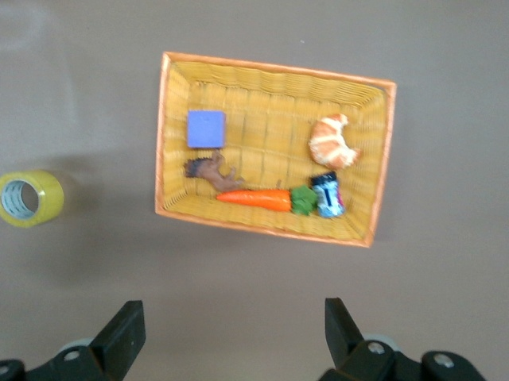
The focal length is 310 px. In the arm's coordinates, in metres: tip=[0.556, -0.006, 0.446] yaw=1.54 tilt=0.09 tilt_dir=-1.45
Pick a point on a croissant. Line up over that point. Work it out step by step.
Croissant: at (331, 152)
Where the gripper would land: (269, 195)
Offset right in the picture ≈ 0.109 m
Offset up in the picture ≈ 0.077 m
Picture right, in the arm's axes = (cos(yaw), sin(yaw)) = (cos(1.54), sin(1.54)) = (0.031, 1.000)
Picture up, in the arm's axes = (-sin(yaw), cos(yaw)) = (-1.000, 0.031)
Move = offset right × picture right + offset up × picture up = 0.109 × (0.031, 1.000) + 0.077 × (-1.000, 0.031) = (-0.074, 0.111) m
Goal = tip + move = (0.556, -0.006) + (-0.074, 0.111) = (0.482, 0.105) m
Distance to move = √((-0.074)² + 0.111²) = 0.133 m
Lined up before moving (within 0.02 m)? 0.133 ≥ 0.02, so no
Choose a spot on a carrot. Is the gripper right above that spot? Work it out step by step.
Carrot: at (269, 198)
Where the gripper would land: (269, 195)
Offset right in the picture ≈ -0.001 m
Offset up in the picture ≈ -0.006 m
Picture right, in the arm's axes = (cos(yaw), sin(yaw)) = (cos(1.54), sin(1.54)) = (0.031, 1.000)
Picture up, in the arm's axes = (-sin(yaw), cos(yaw)) = (-1.000, 0.031)
Move = offset right × picture right + offset up × picture up = -0.001 × (0.031, 1.000) + (-0.006) × (-1.000, 0.031) = (0.006, -0.001) m
Goal = tip + move = (0.556, -0.006) + (0.006, -0.001) = (0.562, -0.007) m
Distance to move = √(0.006² + (-0.001)²) = 0.006 m
Lined up (within 0.02 m)? 0.006 < 0.02, so yes
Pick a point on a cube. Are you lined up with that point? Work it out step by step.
Cube: at (205, 125)
Where the gripper would land: (269, 195)
Offset right in the picture ≈ -0.108 m
Offset up in the picture ≈ 0.127 m
Picture right, in the arm's axes = (cos(yaw), sin(yaw)) = (cos(1.54), sin(1.54)) = (0.031, 1.000)
Picture up, in the arm's axes = (-sin(yaw), cos(yaw)) = (-1.000, 0.031)
Move = offset right × picture right + offset up × picture up = -0.108 × (0.031, 1.000) + 0.127 × (-1.000, 0.031) = (-0.130, -0.104) m
Goal = tip + move = (0.556, -0.006) + (-0.130, -0.104) = (0.426, -0.110) m
Distance to move = √((-0.130)² + (-0.104)²) = 0.166 m
Lined up (within 0.02 m)? 0.166 ≥ 0.02, so no
